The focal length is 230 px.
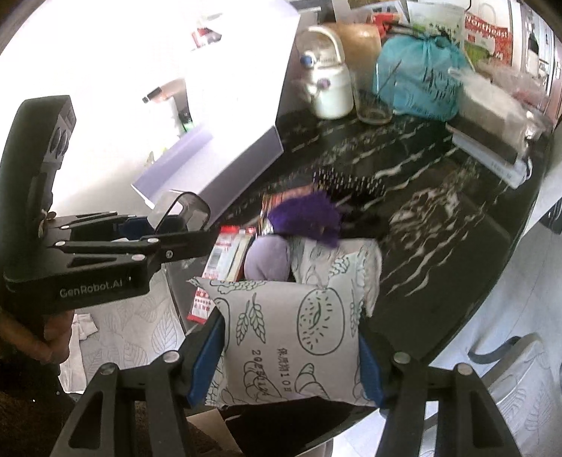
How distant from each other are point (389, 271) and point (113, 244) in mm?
253

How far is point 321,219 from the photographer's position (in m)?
0.227

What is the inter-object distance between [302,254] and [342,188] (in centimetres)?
12.3

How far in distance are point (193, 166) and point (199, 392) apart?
1.559 ft

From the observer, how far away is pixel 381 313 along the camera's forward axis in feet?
0.691

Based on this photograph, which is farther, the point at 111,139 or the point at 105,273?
the point at 111,139

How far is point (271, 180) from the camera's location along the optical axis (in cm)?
37.0

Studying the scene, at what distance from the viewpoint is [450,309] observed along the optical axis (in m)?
0.187

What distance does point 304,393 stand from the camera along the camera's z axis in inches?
3.15

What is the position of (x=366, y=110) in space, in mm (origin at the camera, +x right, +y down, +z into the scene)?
(166, -236, 392)

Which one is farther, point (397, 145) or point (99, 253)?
point (397, 145)

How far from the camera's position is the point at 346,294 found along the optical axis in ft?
0.295

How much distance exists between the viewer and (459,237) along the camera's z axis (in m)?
0.227

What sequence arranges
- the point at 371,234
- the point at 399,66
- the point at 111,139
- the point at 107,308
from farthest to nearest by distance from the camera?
the point at 107,308 → the point at 111,139 → the point at 399,66 → the point at 371,234

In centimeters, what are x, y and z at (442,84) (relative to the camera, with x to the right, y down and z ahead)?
(29.4, -27.7, 28.6)

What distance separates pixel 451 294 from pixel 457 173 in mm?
205

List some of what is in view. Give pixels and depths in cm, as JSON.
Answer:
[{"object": "black hairbrush", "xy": [346, 181], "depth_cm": 29.3}]

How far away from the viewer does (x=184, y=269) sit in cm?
31.4
